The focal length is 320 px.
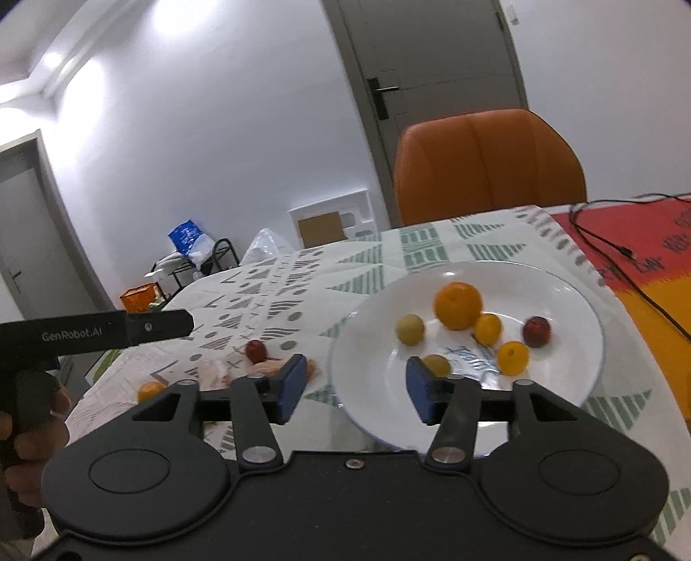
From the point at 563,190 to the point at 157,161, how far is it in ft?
7.107

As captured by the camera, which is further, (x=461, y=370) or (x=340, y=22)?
(x=340, y=22)

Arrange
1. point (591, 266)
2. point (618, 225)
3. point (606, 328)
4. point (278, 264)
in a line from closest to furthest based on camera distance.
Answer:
point (606, 328)
point (591, 266)
point (618, 225)
point (278, 264)

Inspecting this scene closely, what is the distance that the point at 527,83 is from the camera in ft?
3.948

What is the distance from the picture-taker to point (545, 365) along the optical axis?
20.4 cm

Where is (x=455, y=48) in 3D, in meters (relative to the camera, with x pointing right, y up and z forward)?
(0.499, 1.174, 1.232)

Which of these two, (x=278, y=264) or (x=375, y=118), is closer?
(x=278, y=264)

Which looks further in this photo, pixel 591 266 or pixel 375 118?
pixel 375 118

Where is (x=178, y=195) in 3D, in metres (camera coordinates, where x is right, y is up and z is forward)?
(-1.153, 0.581, 1.823)

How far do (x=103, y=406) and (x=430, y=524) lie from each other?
0.461m

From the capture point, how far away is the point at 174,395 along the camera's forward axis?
77 millimetres

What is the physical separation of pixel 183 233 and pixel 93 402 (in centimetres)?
167.3

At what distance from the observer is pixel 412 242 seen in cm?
46.7

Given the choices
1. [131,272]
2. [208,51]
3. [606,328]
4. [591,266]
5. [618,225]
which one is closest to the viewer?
[606,328]

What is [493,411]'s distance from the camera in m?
0.081

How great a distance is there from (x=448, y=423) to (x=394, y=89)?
167.4 cm

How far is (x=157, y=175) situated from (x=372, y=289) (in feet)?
6.727

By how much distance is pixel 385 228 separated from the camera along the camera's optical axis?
1.771 m

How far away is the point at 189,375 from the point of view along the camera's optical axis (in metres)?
0.328

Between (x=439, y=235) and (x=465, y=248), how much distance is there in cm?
7.3

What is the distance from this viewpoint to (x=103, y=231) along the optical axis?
6.643 feet

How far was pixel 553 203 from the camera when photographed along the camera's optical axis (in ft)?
2.131

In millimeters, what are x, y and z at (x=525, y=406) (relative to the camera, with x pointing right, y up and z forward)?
(44, -31, 71)
